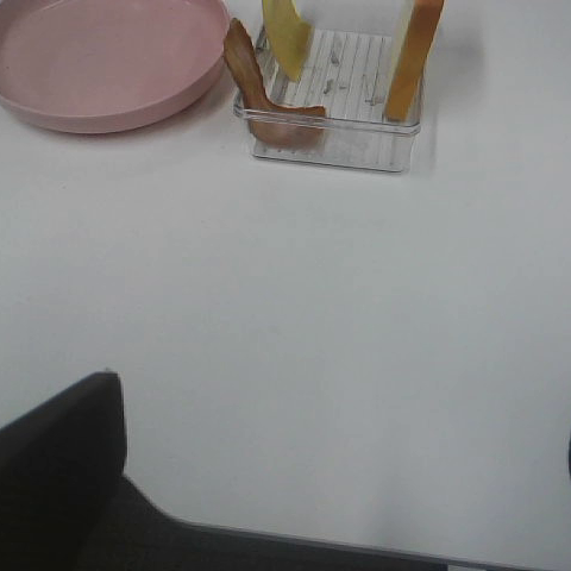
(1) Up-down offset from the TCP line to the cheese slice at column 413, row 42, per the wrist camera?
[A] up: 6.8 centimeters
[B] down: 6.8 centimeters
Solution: A
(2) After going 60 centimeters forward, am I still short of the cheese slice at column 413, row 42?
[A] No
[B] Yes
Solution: A
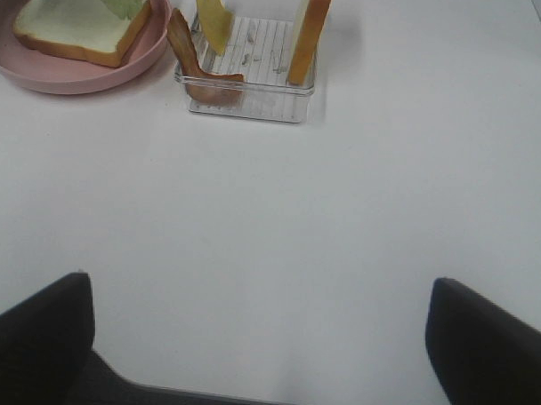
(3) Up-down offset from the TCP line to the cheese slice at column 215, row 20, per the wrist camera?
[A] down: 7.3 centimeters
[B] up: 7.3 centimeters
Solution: B
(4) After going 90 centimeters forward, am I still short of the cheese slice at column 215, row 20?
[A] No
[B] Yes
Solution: A
